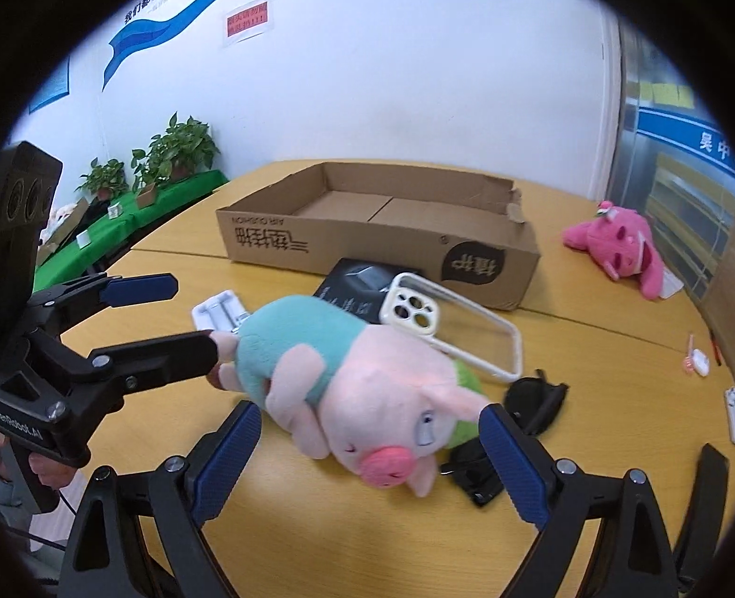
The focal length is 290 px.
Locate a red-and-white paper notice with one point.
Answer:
(248, 25)

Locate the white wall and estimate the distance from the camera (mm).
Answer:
[390, 80], 811 mm

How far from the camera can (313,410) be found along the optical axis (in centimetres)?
15.2

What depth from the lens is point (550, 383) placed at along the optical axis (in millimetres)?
232

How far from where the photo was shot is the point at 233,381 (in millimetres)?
179

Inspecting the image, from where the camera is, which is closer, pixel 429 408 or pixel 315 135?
pixel 429 408

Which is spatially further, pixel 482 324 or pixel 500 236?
pixel 500 236

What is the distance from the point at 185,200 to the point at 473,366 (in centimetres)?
138.6

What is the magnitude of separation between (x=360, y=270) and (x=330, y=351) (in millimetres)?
160

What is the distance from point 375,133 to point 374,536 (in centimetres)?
112.5

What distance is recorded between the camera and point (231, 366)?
0.18 m

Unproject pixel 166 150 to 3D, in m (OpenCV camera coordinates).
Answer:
(-0.906, -0.697, 0.950)

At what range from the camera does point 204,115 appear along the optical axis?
1.04m

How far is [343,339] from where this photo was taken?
165 mm

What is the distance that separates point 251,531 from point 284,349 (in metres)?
0.14

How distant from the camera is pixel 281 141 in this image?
1.07 m

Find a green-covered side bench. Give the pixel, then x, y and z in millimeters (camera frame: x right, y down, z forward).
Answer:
(130,221), at (-941, -333, 840)

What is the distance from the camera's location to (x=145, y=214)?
2.963 ft

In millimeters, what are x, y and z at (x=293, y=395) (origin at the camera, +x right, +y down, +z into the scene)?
(-40, 50, 144)

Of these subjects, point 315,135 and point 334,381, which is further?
point 315,135
